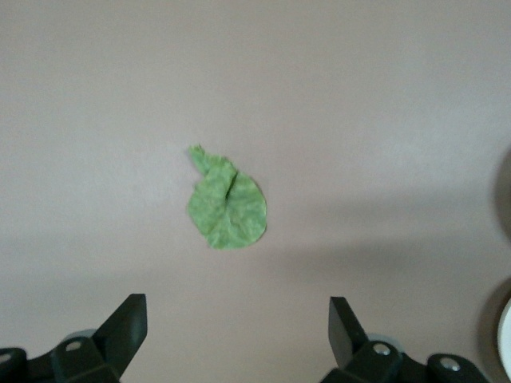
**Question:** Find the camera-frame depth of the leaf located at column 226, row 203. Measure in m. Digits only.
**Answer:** 0.419

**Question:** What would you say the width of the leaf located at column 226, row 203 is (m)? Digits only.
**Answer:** 0.098

